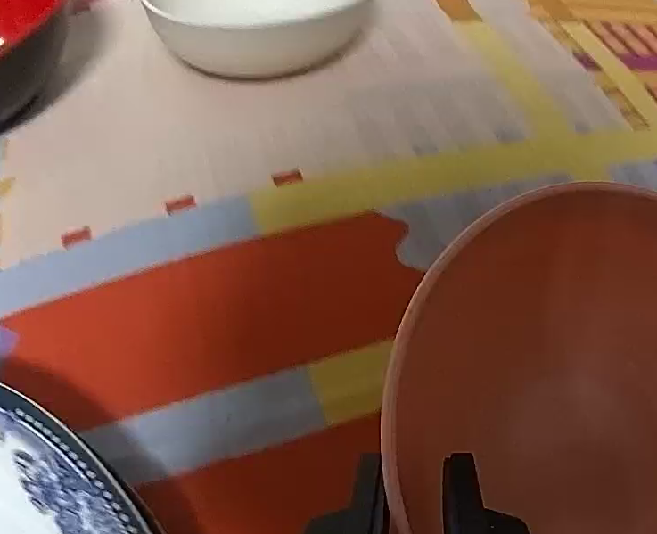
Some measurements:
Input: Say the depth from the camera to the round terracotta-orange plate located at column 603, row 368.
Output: 14.0 cm
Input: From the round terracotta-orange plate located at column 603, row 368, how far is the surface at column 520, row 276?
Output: 3.9 cm
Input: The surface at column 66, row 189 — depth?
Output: 23.9 cm
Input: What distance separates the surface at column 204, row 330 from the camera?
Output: 20.2 cm
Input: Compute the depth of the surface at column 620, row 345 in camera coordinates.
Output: 14.0 cm
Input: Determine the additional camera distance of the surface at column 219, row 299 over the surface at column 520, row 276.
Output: 7.5 cm
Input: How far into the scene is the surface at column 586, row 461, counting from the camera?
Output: 13.4 cm
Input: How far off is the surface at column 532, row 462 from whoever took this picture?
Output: 13.4 cm
